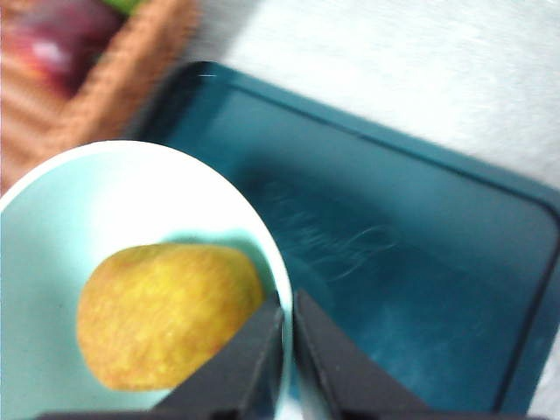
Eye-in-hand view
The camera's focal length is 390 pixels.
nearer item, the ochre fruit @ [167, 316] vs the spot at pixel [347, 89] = ochre fruit @ [167, 316]
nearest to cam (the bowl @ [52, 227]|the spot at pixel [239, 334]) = spot at pixel [239, 334]
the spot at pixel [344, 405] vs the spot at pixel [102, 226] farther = spot at pixel [102, 226]
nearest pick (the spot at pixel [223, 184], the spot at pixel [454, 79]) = spot at pixel [223, 184]
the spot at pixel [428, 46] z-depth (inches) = 9.8
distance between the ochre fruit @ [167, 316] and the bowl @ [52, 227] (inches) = 2.3
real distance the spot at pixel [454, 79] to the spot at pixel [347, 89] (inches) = 2.5
